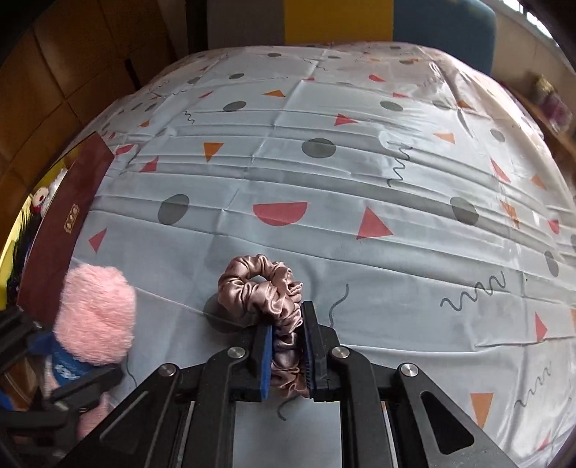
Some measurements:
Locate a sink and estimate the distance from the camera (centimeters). no sink in this image
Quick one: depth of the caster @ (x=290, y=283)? no caster visible
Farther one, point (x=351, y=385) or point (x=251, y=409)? point (x=251, y=409)
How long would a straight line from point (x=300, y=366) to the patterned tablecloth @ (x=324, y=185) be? 12.7 cm
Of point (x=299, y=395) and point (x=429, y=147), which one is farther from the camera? point (x=429, y=147)
